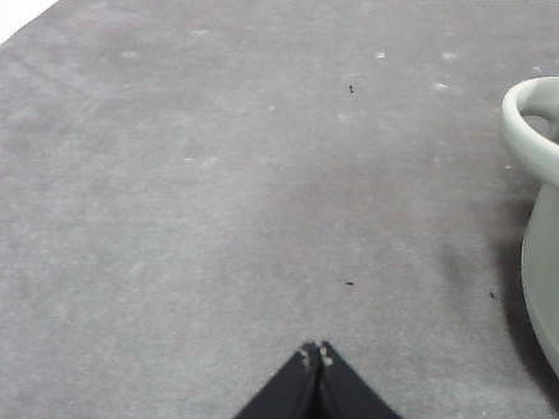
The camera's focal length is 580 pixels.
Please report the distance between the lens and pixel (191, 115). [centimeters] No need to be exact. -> Looks like 46 cm.
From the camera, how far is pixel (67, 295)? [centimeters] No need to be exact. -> Roughly 30 cm from the viewpoint.
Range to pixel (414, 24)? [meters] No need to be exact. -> I'd say 0.62 m.
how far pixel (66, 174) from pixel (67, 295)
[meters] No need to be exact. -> Roughly 0.12 m.
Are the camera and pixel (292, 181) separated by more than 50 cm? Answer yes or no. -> No.
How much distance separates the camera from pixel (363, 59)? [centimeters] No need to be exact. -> Looks like 55 cm.
